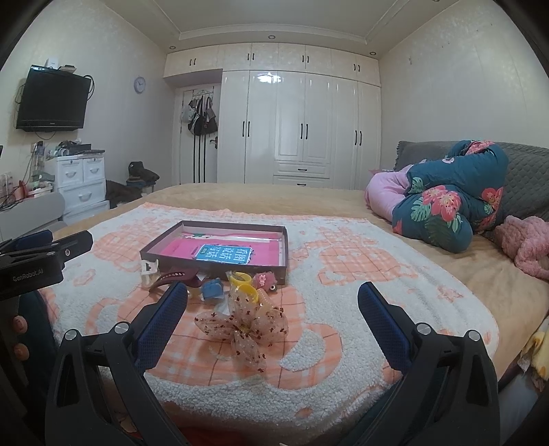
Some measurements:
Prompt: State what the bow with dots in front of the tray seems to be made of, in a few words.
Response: Sheer, mesh-like fabric

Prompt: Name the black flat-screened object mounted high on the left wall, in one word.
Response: Television

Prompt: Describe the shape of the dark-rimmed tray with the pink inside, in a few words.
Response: Rectangular, with low sides

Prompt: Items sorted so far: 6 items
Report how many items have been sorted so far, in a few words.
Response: 6 items

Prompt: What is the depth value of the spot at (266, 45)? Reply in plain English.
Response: About 2.27 meters from the camera.

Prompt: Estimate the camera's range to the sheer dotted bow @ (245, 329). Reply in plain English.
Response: The depth is 0.23 meters.

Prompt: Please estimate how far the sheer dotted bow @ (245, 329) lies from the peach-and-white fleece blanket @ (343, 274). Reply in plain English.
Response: Just about 0.25 meters.

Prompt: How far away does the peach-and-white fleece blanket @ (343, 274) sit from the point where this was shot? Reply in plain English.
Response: I'd estimate 0.40 meters.

